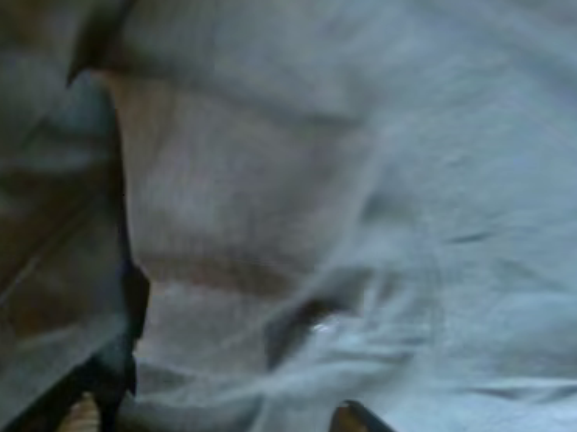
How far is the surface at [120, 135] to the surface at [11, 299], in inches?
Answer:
From the surface at [120, 135] to the surface at [11, 299] it is 2.3 inches.
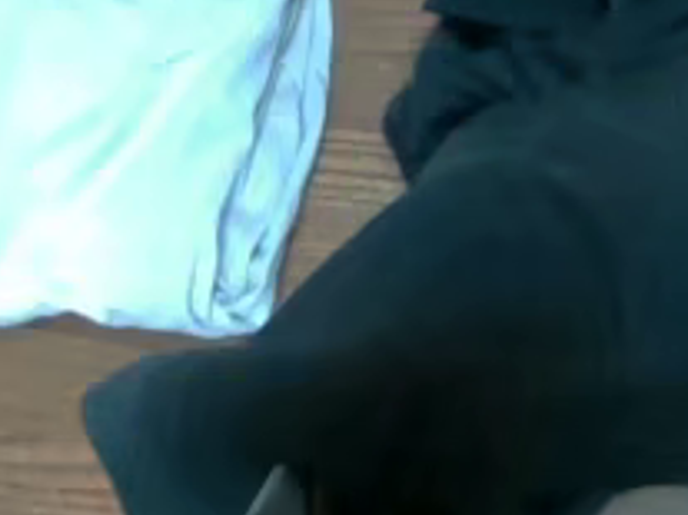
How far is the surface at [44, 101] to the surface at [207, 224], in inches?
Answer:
From the surface at [44, 101] to the surface at [207, 224] it is 4.0 inches.
